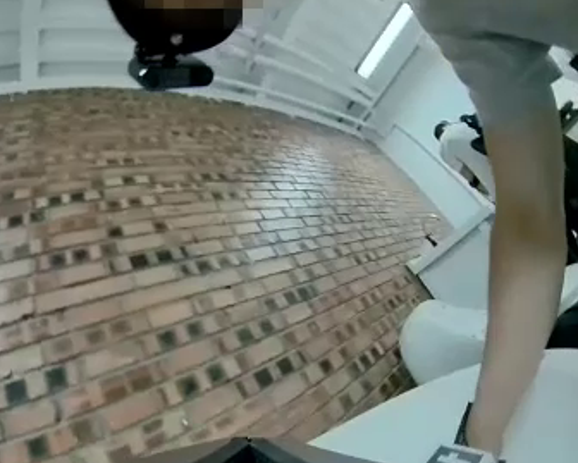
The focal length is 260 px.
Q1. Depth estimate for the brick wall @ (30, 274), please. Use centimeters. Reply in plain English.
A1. In camera coordinates, the brick wall @ (30, 274) has a depth of 43.5 centimeters.

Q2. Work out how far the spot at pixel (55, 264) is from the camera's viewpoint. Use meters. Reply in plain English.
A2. Seen from the camera, the spot at pixel (55, 264) lies at a depth of 0.492 meters.

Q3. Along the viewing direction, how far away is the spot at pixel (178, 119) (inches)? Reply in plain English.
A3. The depth of the spot at pixel (178, 119) is 52.1 inches.

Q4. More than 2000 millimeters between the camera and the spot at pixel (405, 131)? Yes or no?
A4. Yes.

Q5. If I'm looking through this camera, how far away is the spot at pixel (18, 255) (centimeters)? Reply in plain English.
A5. Seen from the camera, the spot at pixel (18, 255) lies at a depth of 44.6 centimeters.

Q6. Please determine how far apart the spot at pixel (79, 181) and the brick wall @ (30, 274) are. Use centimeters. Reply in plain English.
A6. Between the spot at pixel (79, 181) and the brick wall @ (30, 274), the distance is 39.5 centimeters.

